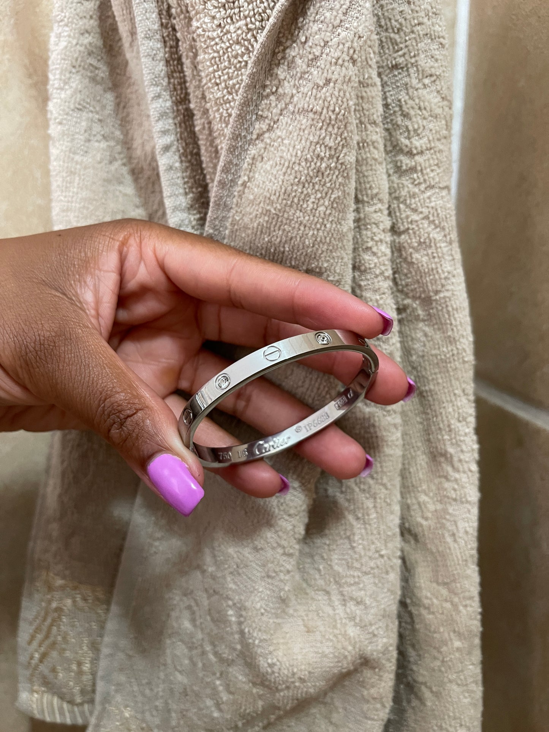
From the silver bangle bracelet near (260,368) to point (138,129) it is 107 mm.
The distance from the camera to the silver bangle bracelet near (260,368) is 170 mm.
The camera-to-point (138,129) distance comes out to 220 mm.
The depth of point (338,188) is 170 mm.
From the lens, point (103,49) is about 217 mm away.
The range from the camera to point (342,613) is 205 mm.
